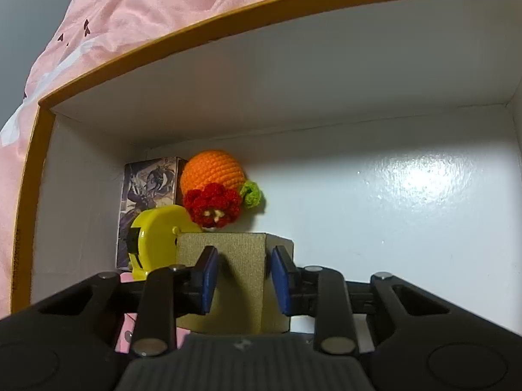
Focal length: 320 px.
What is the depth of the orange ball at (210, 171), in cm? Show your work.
True span ≈ 3.8 cm
Edge pixels: (182, 174), (241, 168)
Apparent span = √((241 − 182)² + (174 − 168)²) = 59 px
Distance = focal length × true span / apparent span = 320 × 3.8 / 59 = 20.6 cm
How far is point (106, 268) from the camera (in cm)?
22.9
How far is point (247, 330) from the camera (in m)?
0.146
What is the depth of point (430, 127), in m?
0.174
